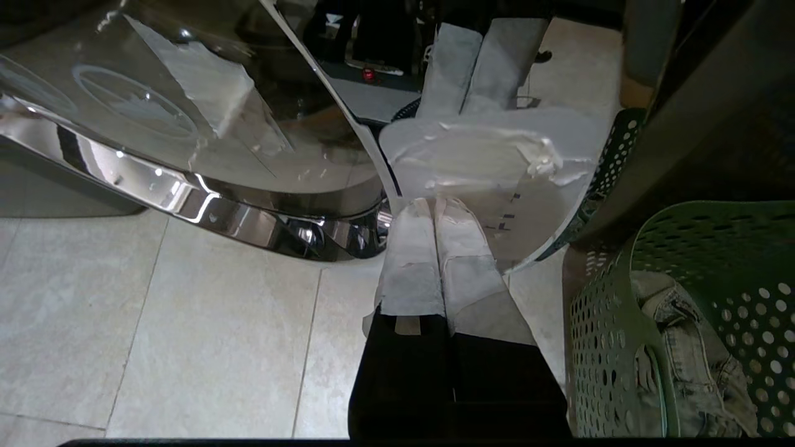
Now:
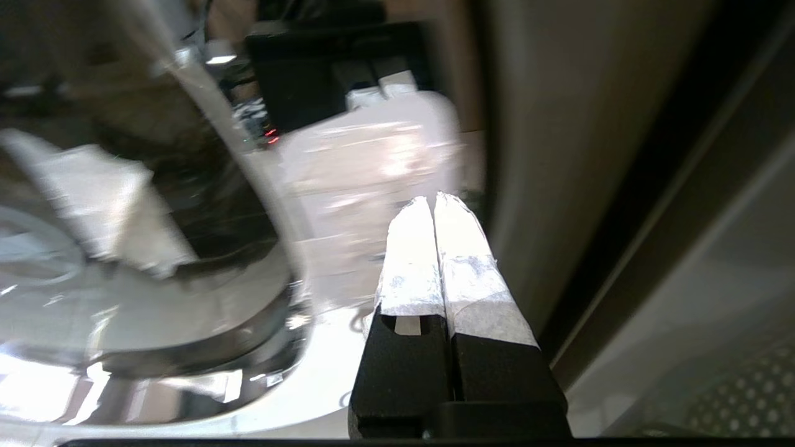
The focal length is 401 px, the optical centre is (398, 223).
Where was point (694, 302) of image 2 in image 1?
out of view
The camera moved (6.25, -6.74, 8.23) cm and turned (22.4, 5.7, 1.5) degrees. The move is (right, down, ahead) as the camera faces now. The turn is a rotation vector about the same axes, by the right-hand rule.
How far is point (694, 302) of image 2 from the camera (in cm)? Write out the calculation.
Match in image 1: out of view, so can't triangulate
Depth ≈ 17.4 cm
